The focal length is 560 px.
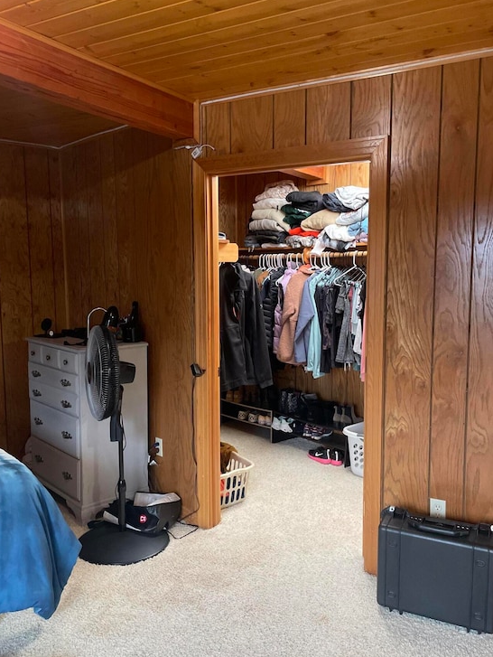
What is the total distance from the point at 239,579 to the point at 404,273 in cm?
159

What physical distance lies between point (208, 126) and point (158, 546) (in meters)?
2.17

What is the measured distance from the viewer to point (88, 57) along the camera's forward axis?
224 cm

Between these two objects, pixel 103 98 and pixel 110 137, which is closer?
pixel 103 98

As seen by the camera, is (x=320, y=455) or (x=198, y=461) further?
(x=320, y=455)

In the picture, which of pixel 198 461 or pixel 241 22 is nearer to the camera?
pixel 241 22

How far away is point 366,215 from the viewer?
3799 millimetres

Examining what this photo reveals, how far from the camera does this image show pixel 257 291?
13.5 feet

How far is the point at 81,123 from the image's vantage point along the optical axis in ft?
10.7

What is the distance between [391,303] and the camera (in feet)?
8.10

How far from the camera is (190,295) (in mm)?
3001

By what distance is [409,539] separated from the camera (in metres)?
2.28

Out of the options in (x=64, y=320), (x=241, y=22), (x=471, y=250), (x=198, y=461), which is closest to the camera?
(x=241, y=22)

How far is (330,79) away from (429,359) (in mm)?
1318

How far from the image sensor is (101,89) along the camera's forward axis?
2.34 meters

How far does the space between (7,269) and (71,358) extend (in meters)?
1.15

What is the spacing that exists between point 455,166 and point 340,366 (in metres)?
1.94

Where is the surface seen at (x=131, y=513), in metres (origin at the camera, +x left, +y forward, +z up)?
(0.62, 2.96, -0.99)

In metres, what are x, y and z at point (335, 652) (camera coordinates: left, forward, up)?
(-0.33, 2.10, -1.22)

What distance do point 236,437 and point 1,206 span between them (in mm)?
2521

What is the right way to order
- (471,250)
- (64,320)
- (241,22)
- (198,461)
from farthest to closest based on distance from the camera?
1. (64,320)
2. (198,461)
3. (471,250)
4. (241,22)

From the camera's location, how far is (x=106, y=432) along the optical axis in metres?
3.14

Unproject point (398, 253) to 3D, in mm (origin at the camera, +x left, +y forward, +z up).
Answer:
(-662, 2436, 326)
